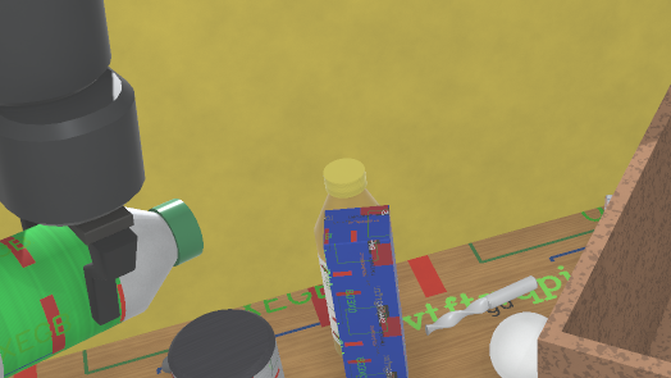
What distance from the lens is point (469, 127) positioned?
1153mm

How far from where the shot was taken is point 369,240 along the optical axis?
0.68 metres

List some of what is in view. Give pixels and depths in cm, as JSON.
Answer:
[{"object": "bottle", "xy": [39, 295], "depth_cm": 43.1}, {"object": "box", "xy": [366, 303], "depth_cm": 71.6}]

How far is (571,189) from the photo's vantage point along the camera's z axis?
1247mm

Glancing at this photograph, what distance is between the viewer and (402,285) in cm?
88.0
